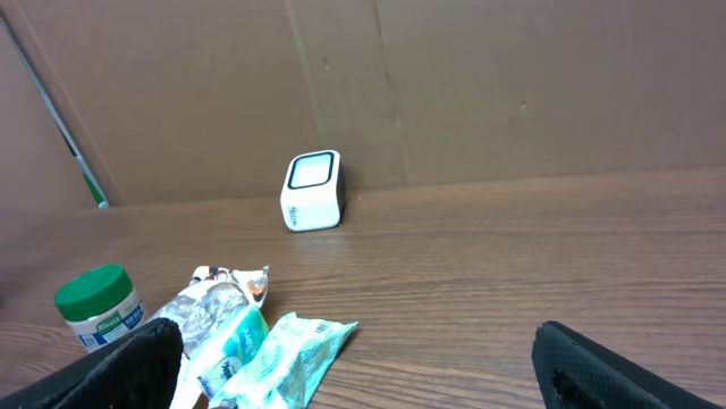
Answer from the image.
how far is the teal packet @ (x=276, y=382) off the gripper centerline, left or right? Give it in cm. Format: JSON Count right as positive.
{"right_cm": -6}
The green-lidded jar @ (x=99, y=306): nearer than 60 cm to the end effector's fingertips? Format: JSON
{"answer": true}
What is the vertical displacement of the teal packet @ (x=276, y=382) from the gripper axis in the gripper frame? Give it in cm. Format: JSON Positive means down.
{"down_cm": 17}
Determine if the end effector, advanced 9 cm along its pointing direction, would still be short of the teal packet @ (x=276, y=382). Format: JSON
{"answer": true}
